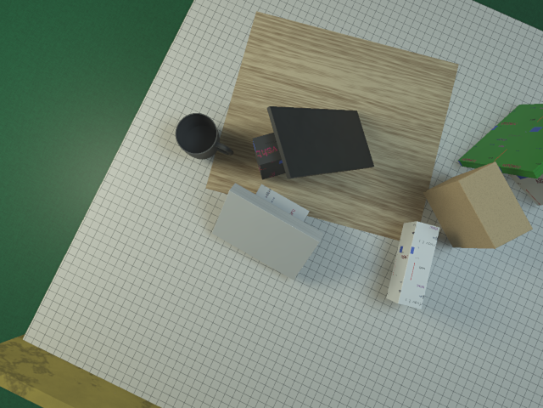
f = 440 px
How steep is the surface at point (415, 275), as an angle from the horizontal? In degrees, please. 0
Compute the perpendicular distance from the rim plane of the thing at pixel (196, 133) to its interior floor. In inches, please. 2.5
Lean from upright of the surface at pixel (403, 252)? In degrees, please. 0
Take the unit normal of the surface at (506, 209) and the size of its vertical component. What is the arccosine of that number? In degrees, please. 0
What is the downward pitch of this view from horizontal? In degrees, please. 85
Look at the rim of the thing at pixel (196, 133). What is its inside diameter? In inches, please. 2.8
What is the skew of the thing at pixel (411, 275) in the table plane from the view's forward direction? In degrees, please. 14
